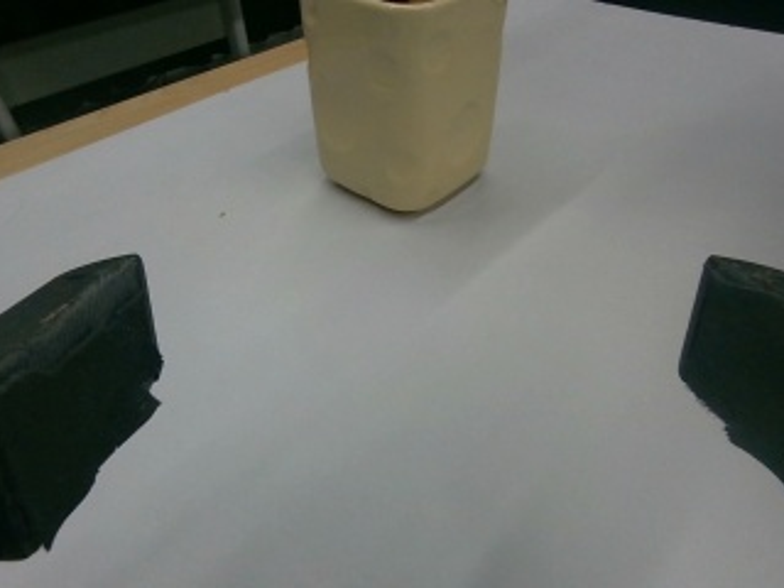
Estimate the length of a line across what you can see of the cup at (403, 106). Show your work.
True size ≈ 9.8 cm
Endpoints: (312, 106), (493, 106)
Apparent size = 493 - 312 = 181 px
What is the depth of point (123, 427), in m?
0.070
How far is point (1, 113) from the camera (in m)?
1.373
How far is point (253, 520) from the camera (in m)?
0.179
